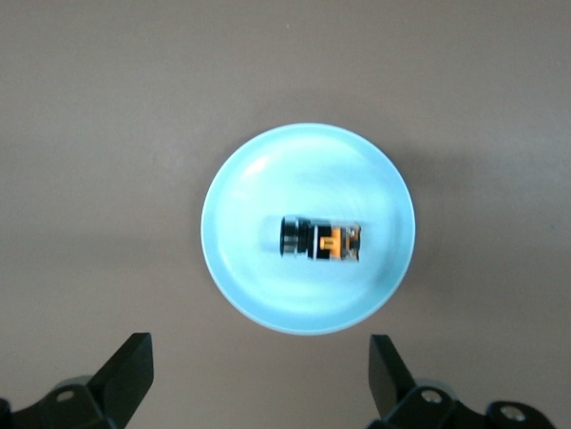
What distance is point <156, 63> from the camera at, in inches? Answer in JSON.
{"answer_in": 12.6}
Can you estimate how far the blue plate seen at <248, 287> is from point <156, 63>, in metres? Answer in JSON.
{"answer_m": 0.216}
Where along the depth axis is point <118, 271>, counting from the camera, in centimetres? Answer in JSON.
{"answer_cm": 35.0}
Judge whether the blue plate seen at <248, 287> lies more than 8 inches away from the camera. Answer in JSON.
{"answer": true}
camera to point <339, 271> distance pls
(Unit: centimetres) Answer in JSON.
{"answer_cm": 33.8}
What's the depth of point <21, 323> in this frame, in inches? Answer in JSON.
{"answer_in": 14.2}
